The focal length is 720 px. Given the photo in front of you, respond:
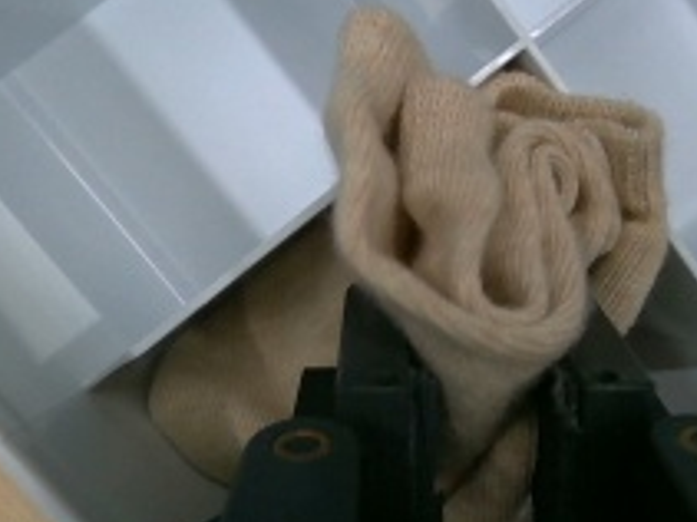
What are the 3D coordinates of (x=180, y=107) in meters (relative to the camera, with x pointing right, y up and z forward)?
(-0.034, 0.031, 0.151)

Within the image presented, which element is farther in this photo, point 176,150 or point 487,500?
point 176,150

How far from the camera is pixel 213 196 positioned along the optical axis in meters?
0.152

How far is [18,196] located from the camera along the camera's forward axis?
0.429 ft

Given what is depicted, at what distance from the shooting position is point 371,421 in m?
0.073

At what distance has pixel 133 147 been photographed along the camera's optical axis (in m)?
0.151

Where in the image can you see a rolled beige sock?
(493, 232)

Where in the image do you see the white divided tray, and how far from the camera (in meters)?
(1, 150), 0.136 meters

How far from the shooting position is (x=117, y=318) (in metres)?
0.131

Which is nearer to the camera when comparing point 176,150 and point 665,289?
point 665,289

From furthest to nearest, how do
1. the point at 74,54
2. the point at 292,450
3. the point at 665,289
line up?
the point at 74,54 > the point at 665,289 > the point at 292,450

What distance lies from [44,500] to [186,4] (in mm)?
108

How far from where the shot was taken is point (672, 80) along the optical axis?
0.514 ft

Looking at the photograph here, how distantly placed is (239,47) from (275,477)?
0.109 m

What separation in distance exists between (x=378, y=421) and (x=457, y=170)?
2.9 centimetres

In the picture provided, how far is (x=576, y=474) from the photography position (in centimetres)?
7.1

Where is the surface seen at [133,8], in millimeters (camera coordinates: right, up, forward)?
(-43, 51, 149)

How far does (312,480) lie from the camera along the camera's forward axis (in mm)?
62

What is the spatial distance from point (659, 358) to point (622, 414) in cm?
5.8
